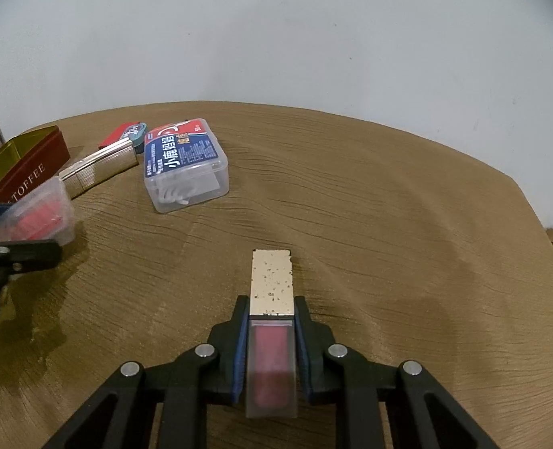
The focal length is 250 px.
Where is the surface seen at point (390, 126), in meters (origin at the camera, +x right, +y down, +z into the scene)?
(0.168, -0.147, 0.320)

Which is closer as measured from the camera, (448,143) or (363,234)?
(363,234)

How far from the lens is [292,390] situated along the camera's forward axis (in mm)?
81

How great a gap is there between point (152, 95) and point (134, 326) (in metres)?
0.390

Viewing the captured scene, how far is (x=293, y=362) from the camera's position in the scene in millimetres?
88

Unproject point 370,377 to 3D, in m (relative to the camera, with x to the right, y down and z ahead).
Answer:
(0.028, 0.045, 0.060)

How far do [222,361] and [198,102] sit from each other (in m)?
0.367

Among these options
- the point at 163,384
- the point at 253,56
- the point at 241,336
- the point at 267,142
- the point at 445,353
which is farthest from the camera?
the point at 253,56

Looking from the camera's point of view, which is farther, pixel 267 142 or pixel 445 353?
pixel 267 142

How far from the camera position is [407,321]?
0.124m

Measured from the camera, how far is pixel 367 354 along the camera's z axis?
111mm

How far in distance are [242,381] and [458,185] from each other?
0.287 m

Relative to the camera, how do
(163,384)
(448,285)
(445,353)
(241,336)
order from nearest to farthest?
1. (163,384)
2. (241,336)
3. (445,353)
4. (448,285)

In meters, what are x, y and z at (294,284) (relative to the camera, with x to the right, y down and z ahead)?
(0.010, 0.034, 0.138)

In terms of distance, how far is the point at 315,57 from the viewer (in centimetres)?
27.7

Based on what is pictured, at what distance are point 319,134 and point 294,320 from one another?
0.226 meters

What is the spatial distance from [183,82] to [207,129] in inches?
8.42

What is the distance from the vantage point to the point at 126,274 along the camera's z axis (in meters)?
0.135

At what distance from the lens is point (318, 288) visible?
138 millimetres

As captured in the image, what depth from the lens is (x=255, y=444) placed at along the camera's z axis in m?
0.079

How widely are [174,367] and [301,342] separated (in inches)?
1.79

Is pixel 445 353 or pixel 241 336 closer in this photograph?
pixel 241 336

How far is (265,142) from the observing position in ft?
0.811
